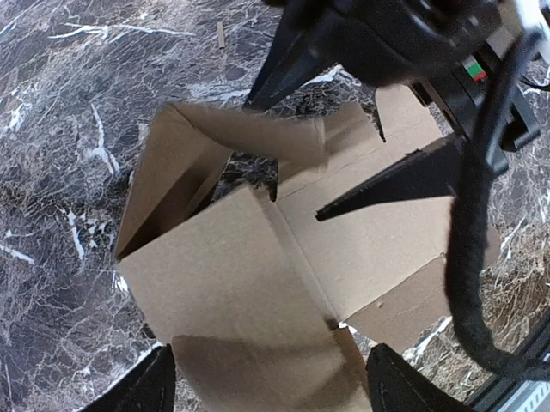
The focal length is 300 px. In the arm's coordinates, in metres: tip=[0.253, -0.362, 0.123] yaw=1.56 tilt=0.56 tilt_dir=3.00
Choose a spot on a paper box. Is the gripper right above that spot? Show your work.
Paper box: pixel (258, 257)
Spot straight below the gripper: (274, 360)
Gap right in the image ≈ -0.004 m
Gap up in the image ≈ 0.038 m
Image right, in the arm's axes = (cos(yaw), sin(yaw)) = (cos(1.56), sin(1.56)) = (0.011, 1.000)
Image up, in the arm's axes = (-sin(yaw), cos(yaw)) = (-1.000, 0.011)
Move = gap right · image right + gap up · image up = -0.004 · (0.011, 1.000) + 0.038 · (-1.000, 0.011) = (-0.038, -0.004) m
New position = tip + move = (0.253, -0.362) + (-0.038, -0.004) = (0.215, -0.366) m
Length of the move = √((-0.038)² + (-0.004)²) = 0.038 m
Lined up (within 0.02 m)? 0.038 ≥ 0.02, so no
